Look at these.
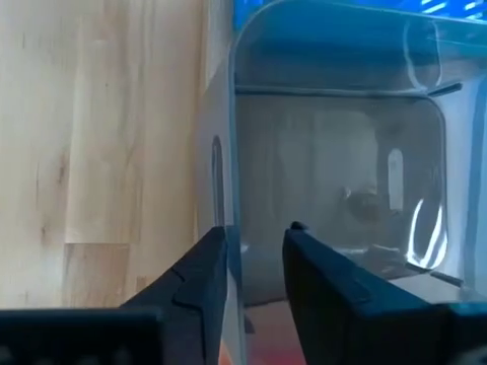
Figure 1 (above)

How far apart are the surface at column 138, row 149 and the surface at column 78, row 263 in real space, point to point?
Roughly 0.080 metres
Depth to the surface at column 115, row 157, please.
Roughly 0.201 metres
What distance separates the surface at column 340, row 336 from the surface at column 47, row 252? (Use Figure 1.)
Roughly 0.183 metres
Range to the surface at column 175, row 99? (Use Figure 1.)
Roughly 0.214 metres
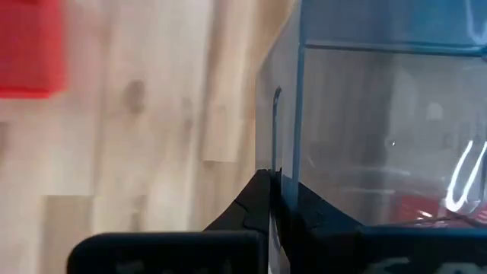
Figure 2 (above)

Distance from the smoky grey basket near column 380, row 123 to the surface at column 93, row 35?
Roughly 0.279 metres
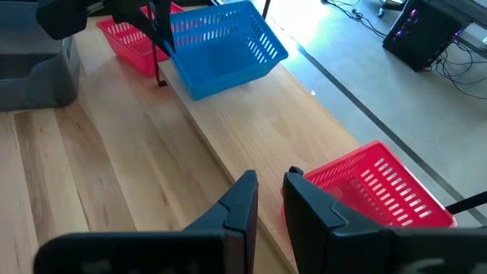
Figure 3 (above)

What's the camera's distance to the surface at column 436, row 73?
Roughly 2.435 metres
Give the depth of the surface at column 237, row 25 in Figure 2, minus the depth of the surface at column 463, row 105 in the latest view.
-1.906 metres
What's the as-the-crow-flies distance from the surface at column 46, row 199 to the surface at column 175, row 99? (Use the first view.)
Roughly 0.100 metres
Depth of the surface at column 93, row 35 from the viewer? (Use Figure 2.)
Roughly 0.229 metres
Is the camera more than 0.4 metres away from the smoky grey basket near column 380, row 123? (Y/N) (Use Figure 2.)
N
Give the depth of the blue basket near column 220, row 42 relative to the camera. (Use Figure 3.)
Roughly 0.429 metres
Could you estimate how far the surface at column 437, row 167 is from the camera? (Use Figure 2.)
Roughly 0.239 metres
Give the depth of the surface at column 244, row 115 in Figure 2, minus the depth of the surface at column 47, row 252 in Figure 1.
0.088 metres
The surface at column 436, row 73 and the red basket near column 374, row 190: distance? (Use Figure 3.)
Roughly 2.822 metres
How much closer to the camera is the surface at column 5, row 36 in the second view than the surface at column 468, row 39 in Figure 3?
2.355 metres
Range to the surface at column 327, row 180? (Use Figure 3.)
Roughly 0.290 metres
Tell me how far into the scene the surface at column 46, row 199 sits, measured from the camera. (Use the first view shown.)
Roughly 0.187 metres
